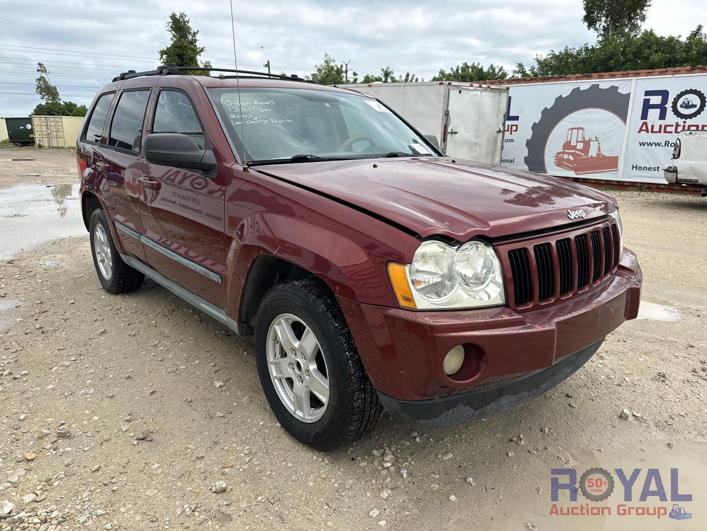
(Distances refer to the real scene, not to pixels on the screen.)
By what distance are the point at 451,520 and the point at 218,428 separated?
131 centimetres

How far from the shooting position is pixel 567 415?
2840 millimetres

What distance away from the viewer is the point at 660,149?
12352mm

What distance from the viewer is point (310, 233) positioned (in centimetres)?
218

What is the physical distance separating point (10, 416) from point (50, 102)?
56.0 meters

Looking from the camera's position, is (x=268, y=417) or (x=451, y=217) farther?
(x=268, y=417)

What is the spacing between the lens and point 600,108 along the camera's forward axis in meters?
13.1

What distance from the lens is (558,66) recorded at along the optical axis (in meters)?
26.3

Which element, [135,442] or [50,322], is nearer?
[135,442]

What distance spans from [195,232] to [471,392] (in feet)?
6.08

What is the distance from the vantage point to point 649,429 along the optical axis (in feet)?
8.84

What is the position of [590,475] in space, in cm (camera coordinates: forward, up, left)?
(236, -99, -111)

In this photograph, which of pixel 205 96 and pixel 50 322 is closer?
pixel 205 96

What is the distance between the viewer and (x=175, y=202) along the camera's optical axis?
315cm

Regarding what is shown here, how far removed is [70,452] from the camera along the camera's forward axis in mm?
2488

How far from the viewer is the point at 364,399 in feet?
7.22

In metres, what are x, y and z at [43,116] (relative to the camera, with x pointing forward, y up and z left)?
(33.72, 9.95, 20.81)

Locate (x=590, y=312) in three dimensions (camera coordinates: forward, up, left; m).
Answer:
(2.18, -0.20, -1.03)

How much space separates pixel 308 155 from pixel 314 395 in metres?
1.35

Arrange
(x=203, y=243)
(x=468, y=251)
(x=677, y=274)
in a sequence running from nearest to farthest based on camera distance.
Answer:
(x=468, y=251)
(x=203, y=243)
(x=677, y=274)

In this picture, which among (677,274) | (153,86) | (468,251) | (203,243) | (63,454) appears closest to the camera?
(468,251)

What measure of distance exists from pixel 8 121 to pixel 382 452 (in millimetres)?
41248

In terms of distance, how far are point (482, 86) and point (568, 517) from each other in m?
11.5
